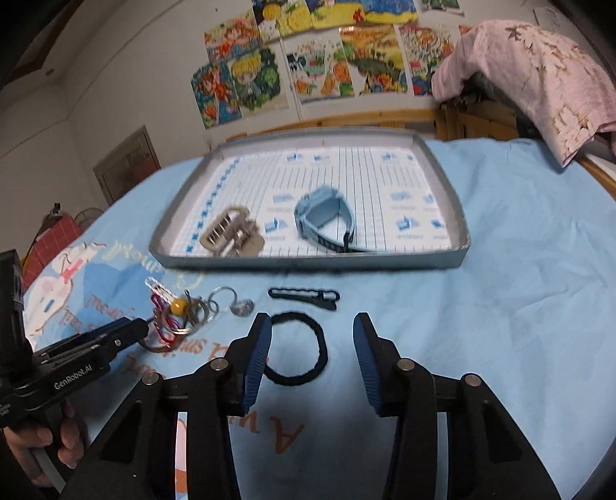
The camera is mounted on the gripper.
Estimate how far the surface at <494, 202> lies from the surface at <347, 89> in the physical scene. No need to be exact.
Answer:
981mm
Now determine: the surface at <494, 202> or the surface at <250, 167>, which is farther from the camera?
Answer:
the surface at <250, 167>
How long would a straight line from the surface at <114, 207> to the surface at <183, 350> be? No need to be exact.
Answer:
460mm
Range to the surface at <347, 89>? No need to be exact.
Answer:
881mm
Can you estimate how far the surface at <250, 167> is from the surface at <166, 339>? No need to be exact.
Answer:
285mm
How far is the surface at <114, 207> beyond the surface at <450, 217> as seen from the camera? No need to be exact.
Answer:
175mm
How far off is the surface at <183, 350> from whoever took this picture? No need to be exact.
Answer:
169mm
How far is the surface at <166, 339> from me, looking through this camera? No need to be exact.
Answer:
179mm
